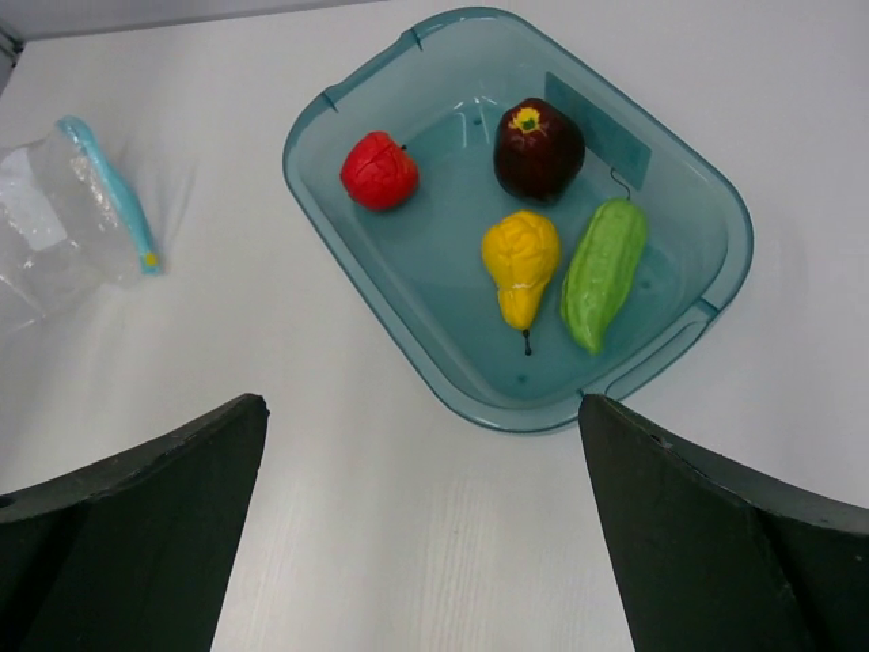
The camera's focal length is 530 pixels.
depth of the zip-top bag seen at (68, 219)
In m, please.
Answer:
Its depth is about 0.624 metres.
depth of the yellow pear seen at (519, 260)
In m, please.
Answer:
Its depth is about 0.408 metres.
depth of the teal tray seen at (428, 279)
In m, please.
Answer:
Its depth is about 0.484 metres.
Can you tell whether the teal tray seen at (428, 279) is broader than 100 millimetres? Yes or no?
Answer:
yes
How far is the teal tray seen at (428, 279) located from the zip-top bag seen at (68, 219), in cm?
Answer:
Close to 45.8 centimetres.
